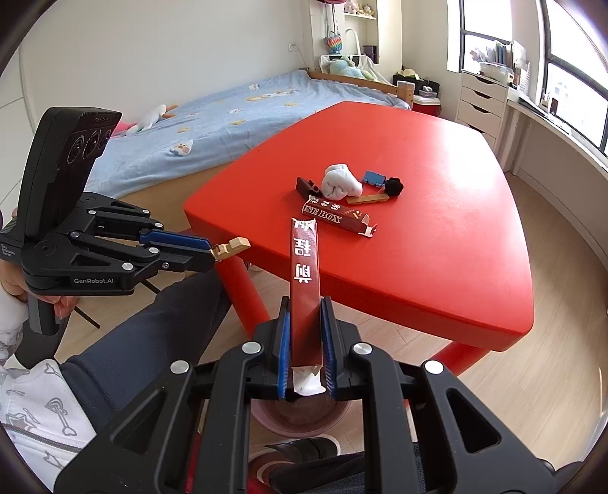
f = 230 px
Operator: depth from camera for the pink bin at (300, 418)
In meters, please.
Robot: 0.464 m from the camera.
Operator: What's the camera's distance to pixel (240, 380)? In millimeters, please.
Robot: I'd estimate 61 mm.
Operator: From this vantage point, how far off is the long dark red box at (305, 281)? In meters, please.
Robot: 0.119 m, roughly.
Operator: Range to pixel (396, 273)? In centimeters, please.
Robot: The depth is 21.9 cm.
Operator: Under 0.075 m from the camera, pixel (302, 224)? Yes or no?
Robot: no
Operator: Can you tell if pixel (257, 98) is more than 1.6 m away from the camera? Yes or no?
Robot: no
